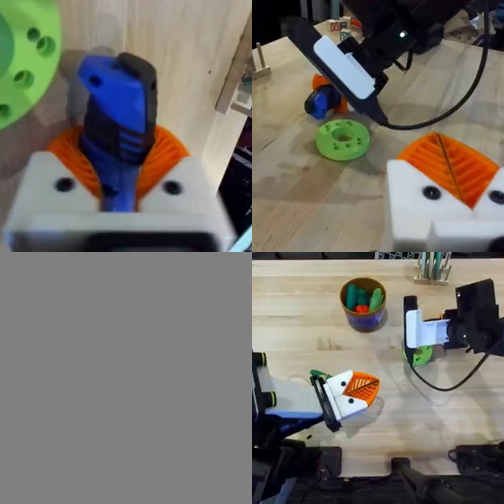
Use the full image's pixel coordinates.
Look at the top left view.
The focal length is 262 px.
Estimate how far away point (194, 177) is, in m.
0.136
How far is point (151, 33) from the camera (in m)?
0.196
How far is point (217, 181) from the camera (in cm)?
53.3
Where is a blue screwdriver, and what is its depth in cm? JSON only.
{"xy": [116, 116], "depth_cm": 16.5}
